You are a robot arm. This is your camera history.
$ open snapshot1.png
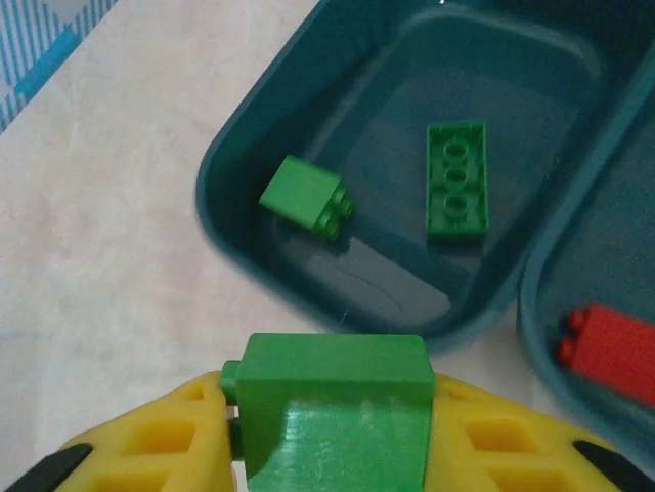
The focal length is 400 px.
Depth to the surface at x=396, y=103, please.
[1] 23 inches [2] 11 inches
[2]
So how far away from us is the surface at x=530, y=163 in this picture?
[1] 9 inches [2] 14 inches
[1]
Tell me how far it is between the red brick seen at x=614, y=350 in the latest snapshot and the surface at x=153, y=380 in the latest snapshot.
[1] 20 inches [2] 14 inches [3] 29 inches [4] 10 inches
[4]
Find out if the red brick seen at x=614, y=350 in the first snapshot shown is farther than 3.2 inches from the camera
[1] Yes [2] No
[1]
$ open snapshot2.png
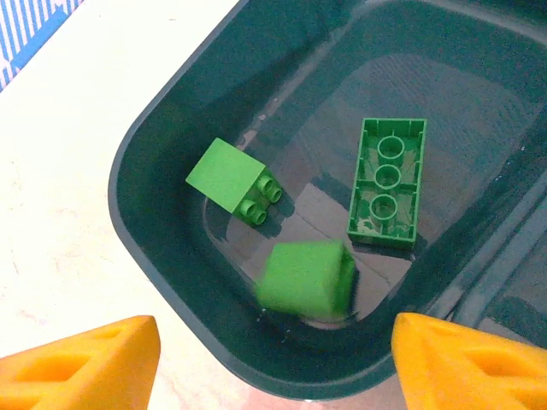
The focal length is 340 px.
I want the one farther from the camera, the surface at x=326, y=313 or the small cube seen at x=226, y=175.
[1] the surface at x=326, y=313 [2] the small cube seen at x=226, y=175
[2]
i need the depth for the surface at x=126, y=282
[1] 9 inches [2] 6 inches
[1]
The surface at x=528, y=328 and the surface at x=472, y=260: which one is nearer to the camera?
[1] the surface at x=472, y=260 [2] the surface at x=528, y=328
[1]
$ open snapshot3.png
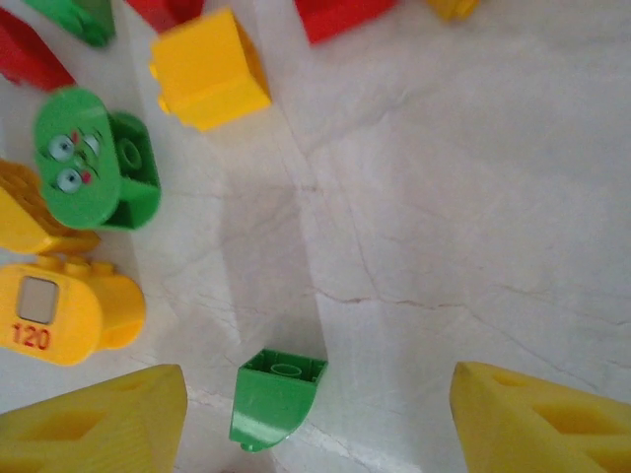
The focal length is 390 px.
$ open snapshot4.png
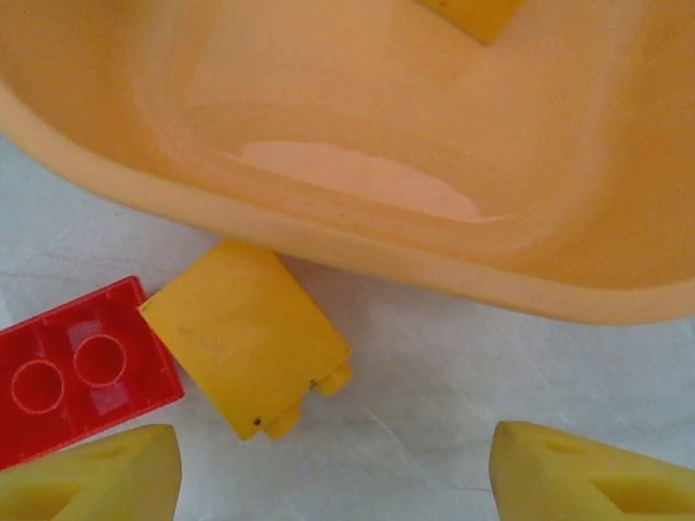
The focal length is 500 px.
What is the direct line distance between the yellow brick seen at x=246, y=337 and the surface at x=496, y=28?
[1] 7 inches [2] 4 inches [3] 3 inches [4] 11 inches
[2]
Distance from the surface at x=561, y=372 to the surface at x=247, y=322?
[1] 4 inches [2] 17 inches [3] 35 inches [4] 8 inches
[1]
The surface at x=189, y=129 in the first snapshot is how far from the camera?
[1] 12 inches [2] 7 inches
[1]
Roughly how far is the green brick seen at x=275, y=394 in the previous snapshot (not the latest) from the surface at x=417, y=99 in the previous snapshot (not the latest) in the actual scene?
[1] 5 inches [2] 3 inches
[1]
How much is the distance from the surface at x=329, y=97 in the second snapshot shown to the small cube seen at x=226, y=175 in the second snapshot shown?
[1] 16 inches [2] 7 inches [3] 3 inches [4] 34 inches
[3]
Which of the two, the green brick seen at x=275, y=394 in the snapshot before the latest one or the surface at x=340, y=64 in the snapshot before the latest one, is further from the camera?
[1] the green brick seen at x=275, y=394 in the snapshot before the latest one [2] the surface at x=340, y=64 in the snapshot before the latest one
[2]
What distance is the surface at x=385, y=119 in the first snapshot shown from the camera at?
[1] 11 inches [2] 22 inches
[1]
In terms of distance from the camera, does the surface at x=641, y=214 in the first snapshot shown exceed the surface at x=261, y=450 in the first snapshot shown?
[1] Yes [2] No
[1]
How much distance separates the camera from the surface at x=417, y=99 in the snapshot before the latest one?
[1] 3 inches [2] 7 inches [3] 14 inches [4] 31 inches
[2]
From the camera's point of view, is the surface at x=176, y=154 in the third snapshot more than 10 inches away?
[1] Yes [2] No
[2]
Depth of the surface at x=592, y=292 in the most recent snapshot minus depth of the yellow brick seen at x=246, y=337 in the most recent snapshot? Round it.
-1 inch
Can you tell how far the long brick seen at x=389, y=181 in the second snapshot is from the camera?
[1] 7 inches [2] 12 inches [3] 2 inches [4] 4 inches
[1]
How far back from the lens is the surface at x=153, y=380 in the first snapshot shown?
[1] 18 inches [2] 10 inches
[2]
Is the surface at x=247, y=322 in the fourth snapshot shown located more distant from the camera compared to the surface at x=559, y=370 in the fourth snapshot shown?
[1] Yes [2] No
[2]
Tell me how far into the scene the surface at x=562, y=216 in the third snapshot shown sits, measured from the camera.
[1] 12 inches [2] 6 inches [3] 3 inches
[2]
